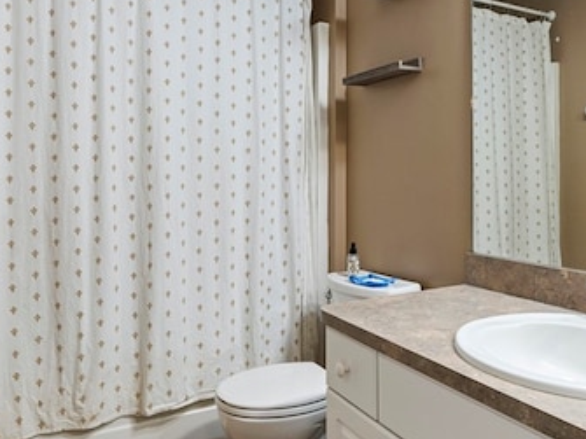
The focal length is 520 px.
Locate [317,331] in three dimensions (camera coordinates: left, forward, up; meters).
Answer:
(-0.12, 2.43, -0.52)

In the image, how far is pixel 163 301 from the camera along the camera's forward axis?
208 cm

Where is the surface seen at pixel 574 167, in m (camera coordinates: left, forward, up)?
(-0.80, 1.41, 0.15)

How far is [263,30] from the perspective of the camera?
224 cm

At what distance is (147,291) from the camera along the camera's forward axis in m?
2.06

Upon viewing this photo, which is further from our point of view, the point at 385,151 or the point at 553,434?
the point at 385,151

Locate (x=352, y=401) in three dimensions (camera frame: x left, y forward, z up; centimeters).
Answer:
(-15, 130, -45)

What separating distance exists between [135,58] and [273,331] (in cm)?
127

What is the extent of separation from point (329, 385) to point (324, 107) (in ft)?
4.53

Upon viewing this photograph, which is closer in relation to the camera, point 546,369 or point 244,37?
point 546,369

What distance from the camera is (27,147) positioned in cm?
186

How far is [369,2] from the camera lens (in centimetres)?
216

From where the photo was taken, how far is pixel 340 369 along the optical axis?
1336 mm

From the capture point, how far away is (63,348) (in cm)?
195

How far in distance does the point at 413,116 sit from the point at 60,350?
157 centimetres

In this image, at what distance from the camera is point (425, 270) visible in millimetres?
1918

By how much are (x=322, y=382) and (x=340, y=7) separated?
1.62 m

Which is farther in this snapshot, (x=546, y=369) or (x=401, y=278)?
(x=401, y=278)

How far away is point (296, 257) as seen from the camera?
2333 mm

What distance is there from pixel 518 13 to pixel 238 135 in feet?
3.85

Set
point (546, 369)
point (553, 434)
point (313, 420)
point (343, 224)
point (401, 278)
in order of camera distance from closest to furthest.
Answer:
point (553, 434) → point (546, 369) → point (313, 420) → point (401, 278) → point (343, 224)

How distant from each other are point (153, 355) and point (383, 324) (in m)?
1.16

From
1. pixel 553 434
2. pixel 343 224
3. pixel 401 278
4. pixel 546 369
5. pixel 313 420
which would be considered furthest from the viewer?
pixel 343 224
